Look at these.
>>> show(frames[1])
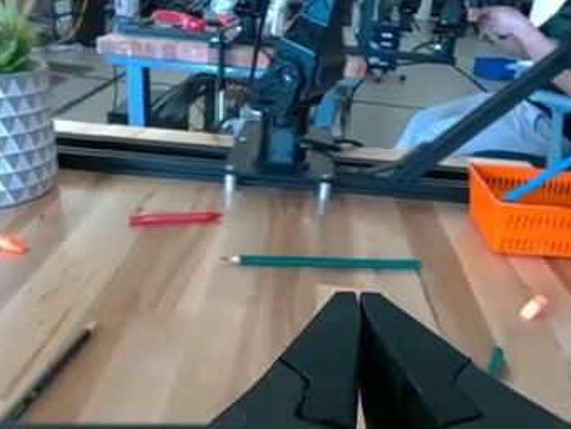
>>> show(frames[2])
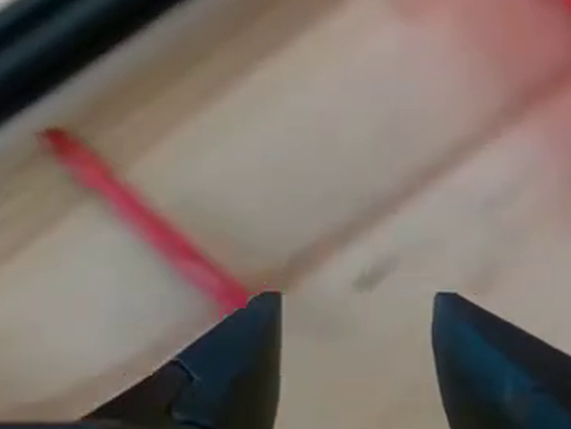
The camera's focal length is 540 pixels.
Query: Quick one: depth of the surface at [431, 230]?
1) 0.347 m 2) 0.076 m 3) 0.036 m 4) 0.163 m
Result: 4
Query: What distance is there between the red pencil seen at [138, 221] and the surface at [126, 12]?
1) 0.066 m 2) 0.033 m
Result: 1
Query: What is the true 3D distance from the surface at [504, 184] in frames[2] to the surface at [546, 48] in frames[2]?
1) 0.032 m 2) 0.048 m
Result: 2
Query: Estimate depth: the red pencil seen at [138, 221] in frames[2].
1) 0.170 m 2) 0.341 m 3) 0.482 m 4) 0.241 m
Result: 1
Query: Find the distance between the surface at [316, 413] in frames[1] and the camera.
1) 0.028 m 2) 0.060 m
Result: 2
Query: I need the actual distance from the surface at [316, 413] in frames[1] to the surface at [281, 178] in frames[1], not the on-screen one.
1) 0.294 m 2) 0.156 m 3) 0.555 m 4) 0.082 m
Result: 3
